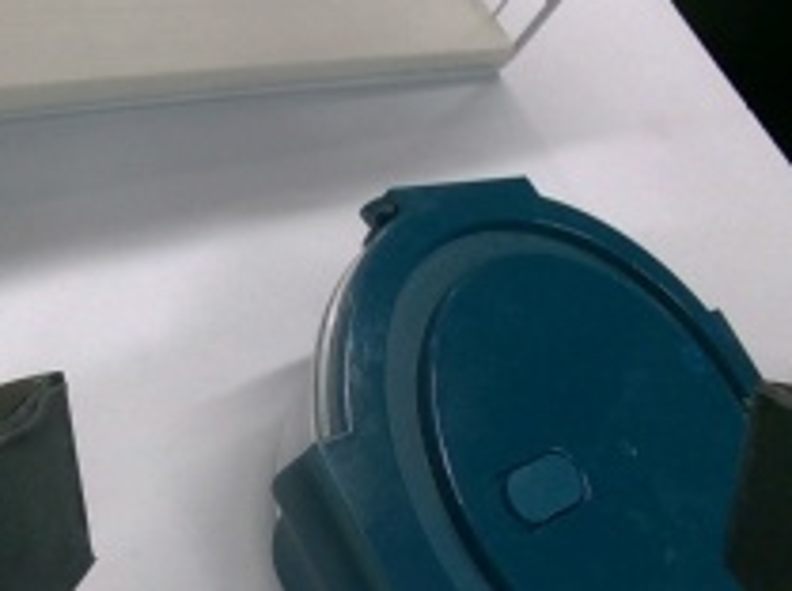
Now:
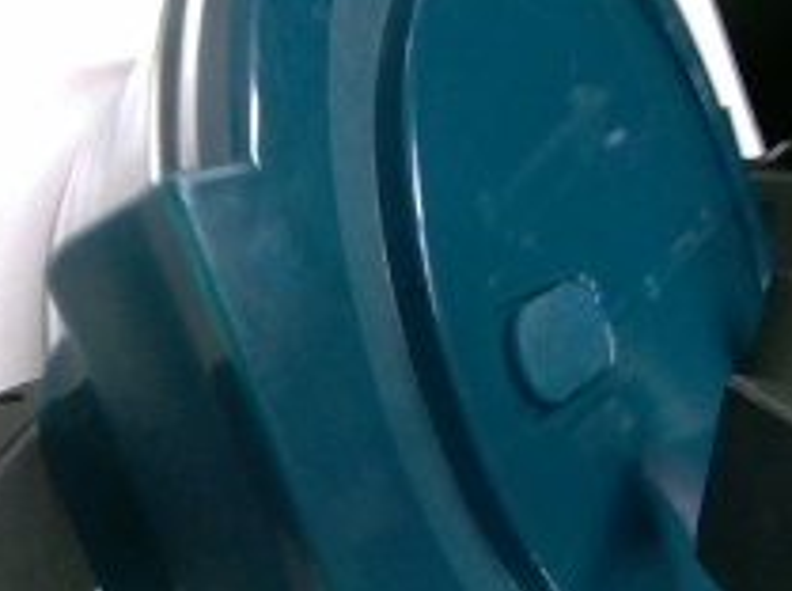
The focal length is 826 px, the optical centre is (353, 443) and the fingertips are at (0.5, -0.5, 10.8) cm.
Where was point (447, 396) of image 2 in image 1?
[464, 523]
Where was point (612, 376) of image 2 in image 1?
[589, 504]
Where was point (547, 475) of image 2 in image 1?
[546, 565]
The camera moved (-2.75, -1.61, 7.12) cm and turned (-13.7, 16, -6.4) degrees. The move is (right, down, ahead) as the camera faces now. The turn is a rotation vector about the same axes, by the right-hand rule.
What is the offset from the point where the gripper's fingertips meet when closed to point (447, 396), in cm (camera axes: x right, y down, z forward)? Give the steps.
In image 1: (464, 523)
Lens distortion: small
Without the rotation = (464, 523) rotated by (13.7, -16, 6.4) degrees = (233, 322)
Disparity in x = 233 - 447 = -214 px
Pixels from centre = 233 - 353 = -120 px
Depth = (focal length × move right - pixels from centre × move ahead) / disparity = (826 × (-2.75) - (-120) × 7.12) / (-214) = (-2271.5 - (-854.4)) / (-214) = -1417.1 / (-214) = 6.6 cm
Right of the camera = (x - centre x) × depth / focal length = (447 - 353) × 6.6 / 826 = 0.8 cm
Down from the camera = (y - centre y) × depth / focal length = (396 - 443) × 6.6 / 826 = -0.4 cm
From the fingertips = (right, down, depth) - fingertips = (0.8, -0.4, 6.6) - (0.5, -0.5, 10.8) = (0.3, 0.1, -4.2) cm
Would the fingertips close on that exact spot? maybe
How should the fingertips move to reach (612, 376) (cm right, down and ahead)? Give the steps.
In image 1: (589, 504)
Lens distortion: small
Without the rotation = (589, 504) rotated by (13.7, -16, 6.4) degrees = (356, 318)
Disparity in x = 356 - 612 = -256 px
Pixels from centre = 356 - 353 = 3 px
Depth = (focal length × move right - pixels from centre × move ahead) / disparity = (826 × (-2.75) - 3 × 7.12) / (-256) = (-2271.5 - 21.36) / (-256) = -2292.86 / (-256) = 9.0 cm
Right of the camera = (x - centre x) × depth / focal length = (612 - 353) × 9.0 / 826 = 2.8 cm
Down from the camera = (y - centre y) × depth / focal length = (376 - 443) × 9.0 / 826 = -0.7 cm
From the fingertips = (right, down, depth) - fingertips = (2.8, -0.7, 9.0) - (0.5, -0.5, 10.8) = (2.3, -0.2, -1.8) cm
Would the fingertips close on that exact spot? maybe
